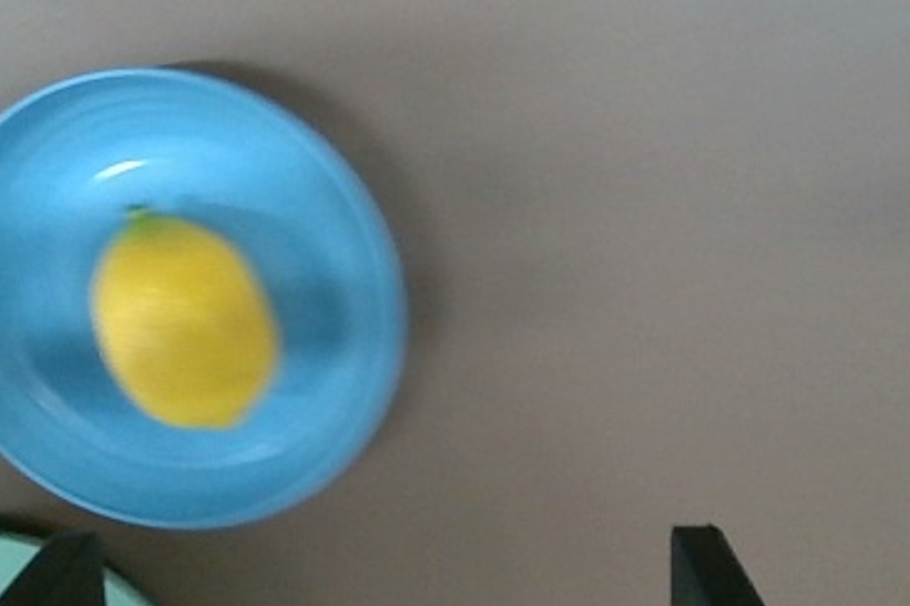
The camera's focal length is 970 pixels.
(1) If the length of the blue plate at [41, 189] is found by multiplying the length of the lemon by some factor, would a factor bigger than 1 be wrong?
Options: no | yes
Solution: no
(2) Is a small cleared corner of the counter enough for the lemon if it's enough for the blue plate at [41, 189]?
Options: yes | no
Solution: yes
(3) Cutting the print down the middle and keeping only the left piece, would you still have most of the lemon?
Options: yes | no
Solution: yes
